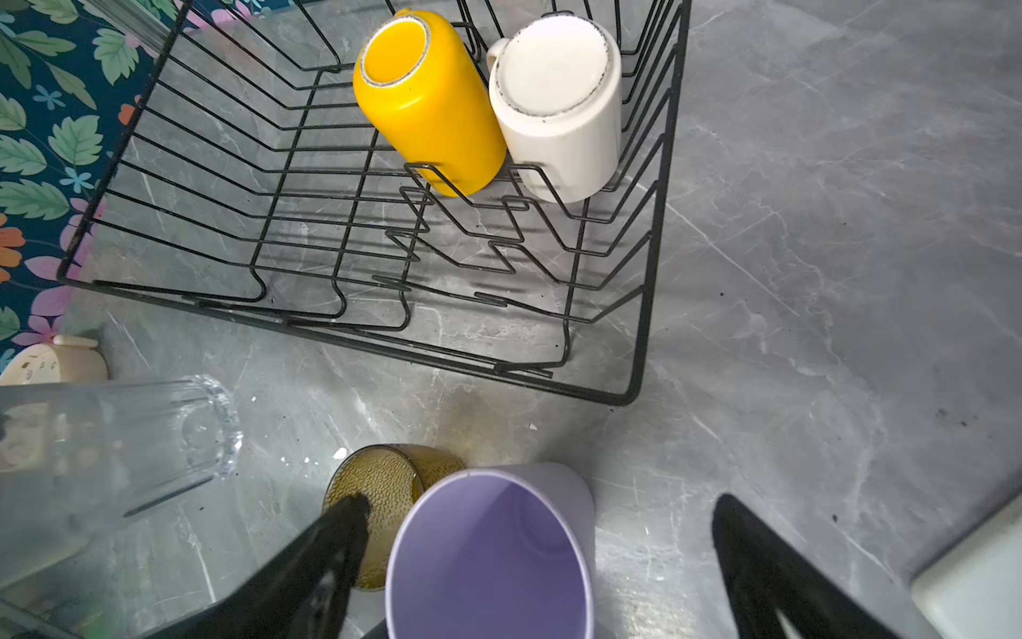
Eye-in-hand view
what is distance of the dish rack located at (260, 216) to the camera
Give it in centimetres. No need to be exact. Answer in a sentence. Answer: The estimated depth of the dish rack located at (260, 216) from the camera is 41 cm.
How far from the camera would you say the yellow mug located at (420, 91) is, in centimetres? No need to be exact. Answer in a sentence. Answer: Along the camera's viewing axis, the yellow mug located at (420, 91) is 22 cm out.
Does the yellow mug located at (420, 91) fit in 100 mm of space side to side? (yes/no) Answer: Yes.
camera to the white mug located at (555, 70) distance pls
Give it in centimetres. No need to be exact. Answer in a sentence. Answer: The white mug located at (555, 70) has a depth from the camera of 21 cm.
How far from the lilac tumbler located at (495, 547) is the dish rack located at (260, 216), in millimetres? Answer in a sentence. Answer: The distance from the dish rack located at (260, 216) to the lilac tumbler located at (495, 547) is 415 mm.
